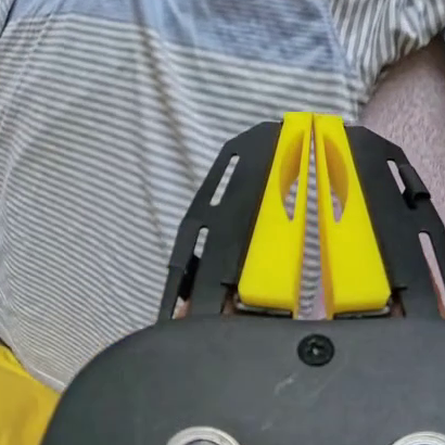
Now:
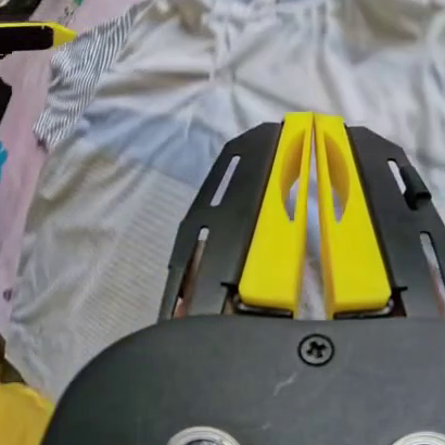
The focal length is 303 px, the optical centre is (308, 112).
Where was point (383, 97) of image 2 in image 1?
out of view
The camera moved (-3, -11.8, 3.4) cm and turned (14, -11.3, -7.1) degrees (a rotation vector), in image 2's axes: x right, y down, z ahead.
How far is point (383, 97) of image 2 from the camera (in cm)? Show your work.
Same point in image 1: out of view, so can't triangulate
Depth by eye ≈ 24.6 cm
